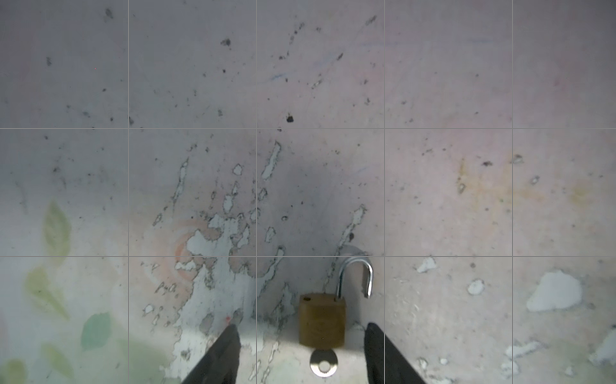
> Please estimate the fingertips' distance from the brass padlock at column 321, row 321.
About 0.012 m.
